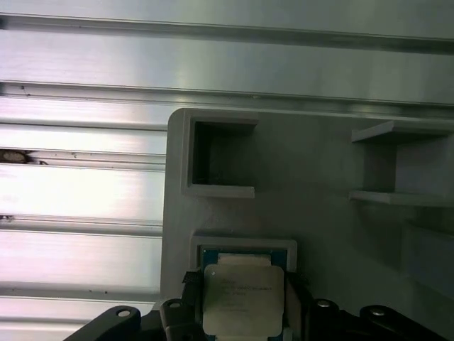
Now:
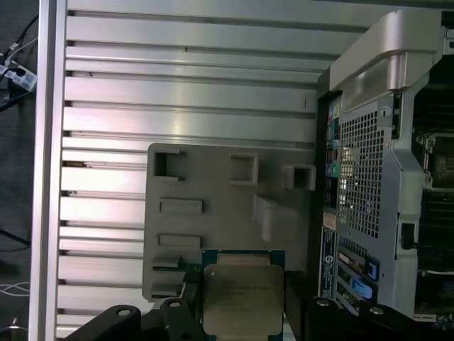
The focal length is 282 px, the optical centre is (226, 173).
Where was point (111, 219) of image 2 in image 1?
[86, 273]
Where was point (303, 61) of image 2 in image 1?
out of view
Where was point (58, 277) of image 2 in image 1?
out of view
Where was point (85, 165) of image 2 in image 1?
[32, 158]
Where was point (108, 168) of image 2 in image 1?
[80, 164]
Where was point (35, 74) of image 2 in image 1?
hidden
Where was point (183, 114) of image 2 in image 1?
[241, 48]
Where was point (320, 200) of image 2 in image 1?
out of view
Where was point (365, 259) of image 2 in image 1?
out of view
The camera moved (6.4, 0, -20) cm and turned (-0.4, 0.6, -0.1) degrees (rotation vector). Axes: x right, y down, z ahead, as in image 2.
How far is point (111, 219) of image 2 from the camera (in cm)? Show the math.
Same point in image 1: (86, 273)
Lens distortion: small
Without the rotation = (86, 273) rotated by (0.4, -0.6, 0.1) degrees = (82, 271)
Shift in y = 271 - 219 = 52 px
Pixels from centre = 271 - 173 = 98 px
Depth = (focal length * move down - pixels from centre * move ahead) / shift = (282 * 0 - 98 * (-20)) / 52 = (0 - (-1960)) / 52 = 1960 / 52 = 37.7 cm
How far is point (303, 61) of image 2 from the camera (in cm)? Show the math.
Same point in image 1: out of view, so can't triangulate
Depth by eye ~ 37.2 cm
